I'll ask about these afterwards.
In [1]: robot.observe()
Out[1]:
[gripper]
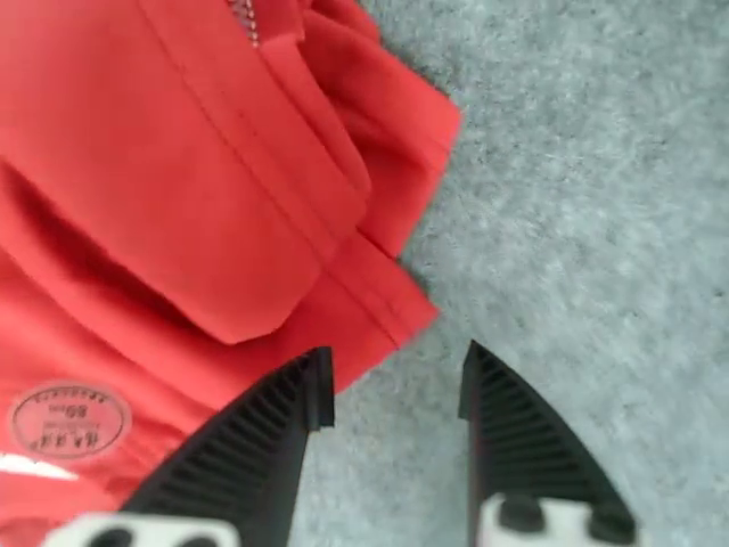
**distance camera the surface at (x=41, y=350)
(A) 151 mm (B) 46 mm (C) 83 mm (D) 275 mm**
A

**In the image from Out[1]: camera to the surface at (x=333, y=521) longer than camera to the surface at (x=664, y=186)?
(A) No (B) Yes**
B

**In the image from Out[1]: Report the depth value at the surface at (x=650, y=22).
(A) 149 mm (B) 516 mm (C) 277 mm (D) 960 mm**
A

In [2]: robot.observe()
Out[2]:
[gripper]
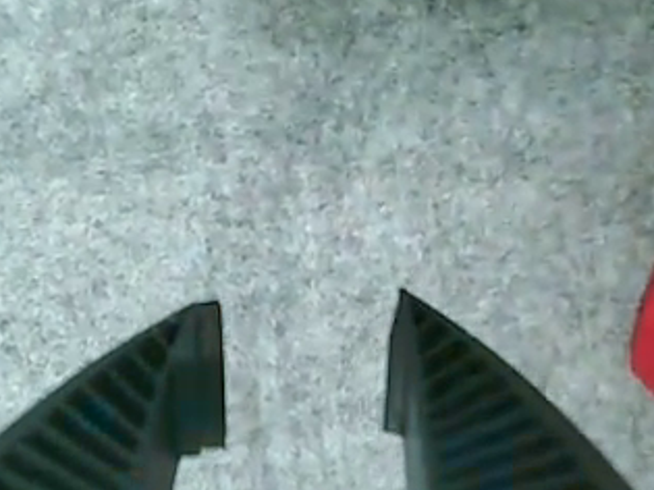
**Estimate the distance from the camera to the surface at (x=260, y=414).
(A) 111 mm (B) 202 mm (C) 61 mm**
B

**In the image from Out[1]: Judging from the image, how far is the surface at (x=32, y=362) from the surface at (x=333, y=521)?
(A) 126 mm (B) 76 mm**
A

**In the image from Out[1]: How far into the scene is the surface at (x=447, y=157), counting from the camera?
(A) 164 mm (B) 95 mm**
A

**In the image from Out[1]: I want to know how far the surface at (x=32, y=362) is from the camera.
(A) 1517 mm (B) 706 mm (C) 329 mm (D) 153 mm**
D

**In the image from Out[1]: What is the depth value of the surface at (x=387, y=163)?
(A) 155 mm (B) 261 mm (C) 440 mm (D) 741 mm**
A

